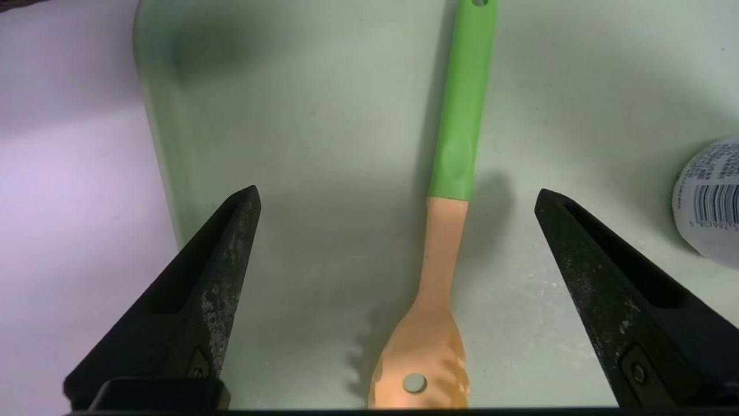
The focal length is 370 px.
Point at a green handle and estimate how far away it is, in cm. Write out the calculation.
Location: (473, 35)
Edge pixels: (444, 95), (484, 101)
Apparent size = √((484 − 444)² + (101 − 95)²) = 40 px
Physical size ≈ 1.4 cm
Depth = focal length × physical size ÷ apparent size = 370 × 1.4 ÷ 40 = 12.9 cm
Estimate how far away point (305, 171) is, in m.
0.15
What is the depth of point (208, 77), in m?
0.15
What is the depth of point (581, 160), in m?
0.14
